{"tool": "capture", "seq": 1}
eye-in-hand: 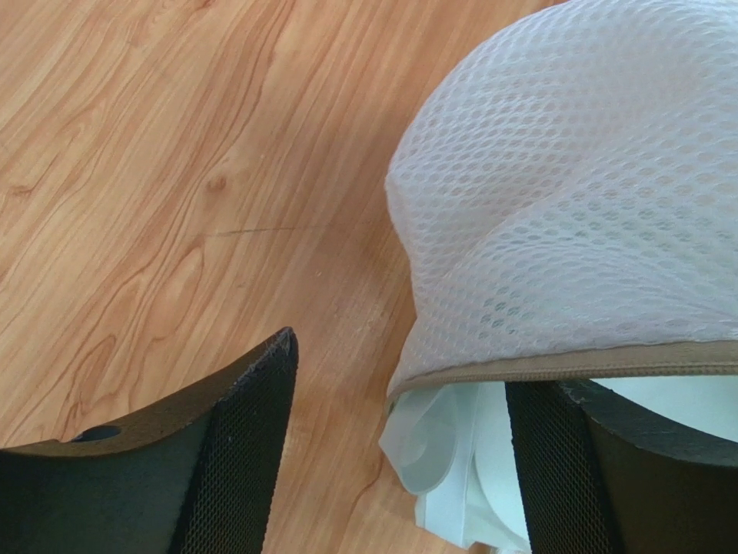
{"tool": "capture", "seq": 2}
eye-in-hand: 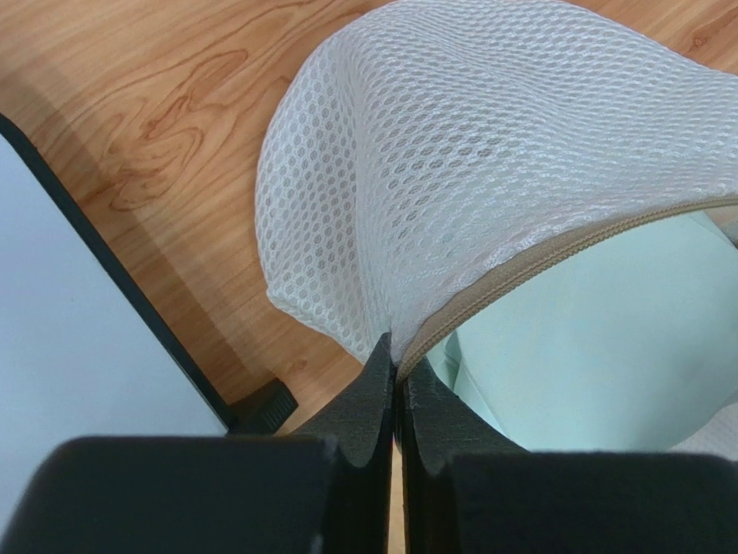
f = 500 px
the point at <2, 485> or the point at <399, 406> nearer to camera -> the point at <399, 406>
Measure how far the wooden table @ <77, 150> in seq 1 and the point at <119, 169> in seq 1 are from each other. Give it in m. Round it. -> 0.02 m
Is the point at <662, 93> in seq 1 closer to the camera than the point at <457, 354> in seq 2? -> yep
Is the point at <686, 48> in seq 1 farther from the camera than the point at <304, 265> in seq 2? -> nope
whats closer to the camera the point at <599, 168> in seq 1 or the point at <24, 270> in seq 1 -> the point at <599, 168> in seq 1
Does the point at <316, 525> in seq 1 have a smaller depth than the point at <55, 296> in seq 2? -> nope
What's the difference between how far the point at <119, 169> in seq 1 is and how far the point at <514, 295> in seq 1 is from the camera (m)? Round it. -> 0.13 m
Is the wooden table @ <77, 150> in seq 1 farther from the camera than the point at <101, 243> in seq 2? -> yep
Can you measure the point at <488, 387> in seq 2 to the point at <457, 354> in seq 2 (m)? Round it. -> 0.02 m
